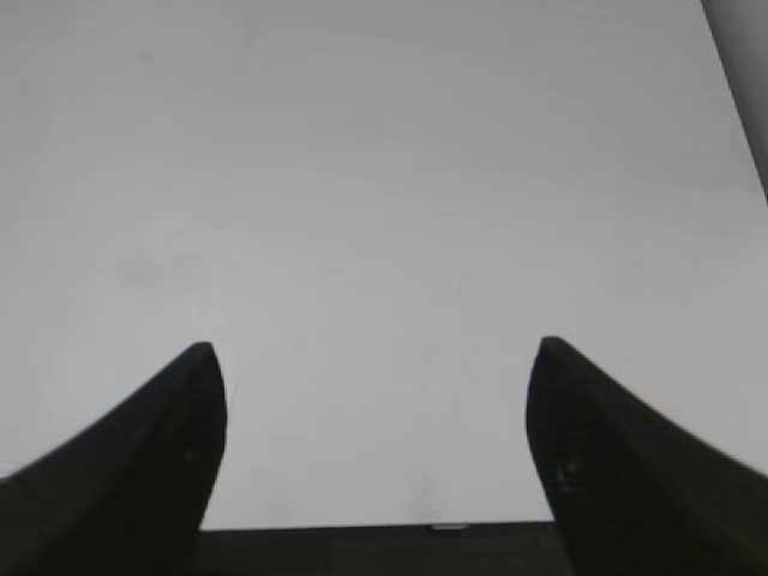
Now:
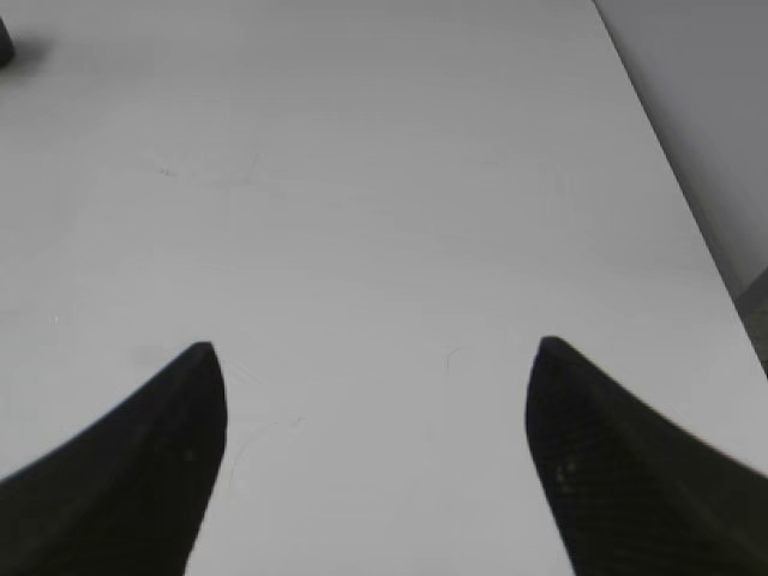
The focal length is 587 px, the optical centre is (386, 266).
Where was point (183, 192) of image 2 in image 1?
[166, 86]
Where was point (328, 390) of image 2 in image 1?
[331, 314]
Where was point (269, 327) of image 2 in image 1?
[267, 244]
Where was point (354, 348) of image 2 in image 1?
[359, 269]
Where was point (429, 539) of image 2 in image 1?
[434, 468]
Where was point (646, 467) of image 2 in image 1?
on the gripper
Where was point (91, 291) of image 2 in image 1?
[72, 201]
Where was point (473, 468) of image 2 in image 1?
[482, 397]
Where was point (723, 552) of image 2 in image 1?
on the gripper
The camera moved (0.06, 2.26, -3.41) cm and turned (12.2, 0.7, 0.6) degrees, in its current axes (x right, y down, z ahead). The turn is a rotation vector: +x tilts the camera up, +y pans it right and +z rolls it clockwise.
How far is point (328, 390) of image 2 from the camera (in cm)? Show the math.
In image 1: (331, 314)
Lens distortion: small
Corrected for the turn = (331, 314) rotated by (-12.2, -0.7, -0.6) degrees = (322, 445)
Shift in y = 445 - 390 = 55 px
Pixels from centre = 445 - 266 = 179 px
Depth = (focal length * move down - pixels from centre * move ahead) / shift = (587 * 2.26 - 179 * (-3.41)) / 55 = (1326.62 - (-610.39)) / 55 = 1937.01 / 55 = 35.2 cm
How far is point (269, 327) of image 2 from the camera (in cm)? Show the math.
In image 1: (267, 244)
Lens distortion: small
Corrected for the turn = (267, 244) rotated by (-12.2, -0.7, -0.6) degrees = (258, 371)
Shift in y = 371 - 327 = 44 px
Pixels from centre = 371 - 266 = 105 px
Depth = (focal length * move down - pixels from centre * move ahead) / shift = (587 * 2.26 - 105 * (-3.41)) / 44 = (1326.62 - (-358.05)) / 44 = 1684.67 / 44 = 38.3 cm
